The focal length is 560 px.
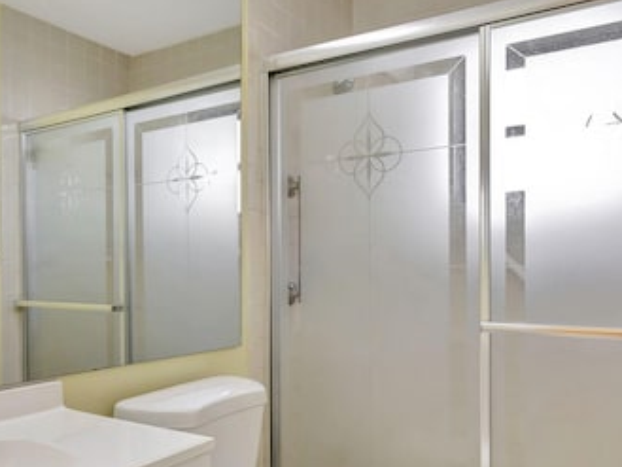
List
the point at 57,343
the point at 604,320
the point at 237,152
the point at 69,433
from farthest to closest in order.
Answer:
the point at 237,152 → the point at 604,320 → the point at 57,343 → the point at 69,433

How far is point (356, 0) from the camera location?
8.86 ft

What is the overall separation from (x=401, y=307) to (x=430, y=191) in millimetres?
376

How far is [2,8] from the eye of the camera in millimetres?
1184

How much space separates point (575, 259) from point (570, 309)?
0.45 feet

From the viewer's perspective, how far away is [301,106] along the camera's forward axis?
6.62ft

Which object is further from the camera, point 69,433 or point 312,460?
point 312,460

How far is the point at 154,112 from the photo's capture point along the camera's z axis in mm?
1573

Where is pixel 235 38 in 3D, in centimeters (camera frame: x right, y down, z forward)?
(-26, -65, 190)

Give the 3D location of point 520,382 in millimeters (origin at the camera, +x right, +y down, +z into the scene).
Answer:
(599, 435, 1640)

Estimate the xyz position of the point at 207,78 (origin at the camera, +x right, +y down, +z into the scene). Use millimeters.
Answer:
(-336, -488, 1781)

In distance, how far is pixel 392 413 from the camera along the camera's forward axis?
181 centimetres

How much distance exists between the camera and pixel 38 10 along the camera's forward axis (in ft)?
4.14

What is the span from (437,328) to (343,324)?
0.32m

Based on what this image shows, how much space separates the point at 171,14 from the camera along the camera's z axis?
1654 millimetres

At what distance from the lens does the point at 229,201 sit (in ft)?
6.04

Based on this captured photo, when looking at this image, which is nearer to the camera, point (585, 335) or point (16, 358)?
point (16, 358)

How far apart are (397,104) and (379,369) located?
2.84ft

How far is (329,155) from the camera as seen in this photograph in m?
1.97

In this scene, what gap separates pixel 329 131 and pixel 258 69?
344 mm

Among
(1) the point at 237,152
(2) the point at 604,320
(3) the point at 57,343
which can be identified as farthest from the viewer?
(1) the point at 237,152

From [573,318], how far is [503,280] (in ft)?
0.67
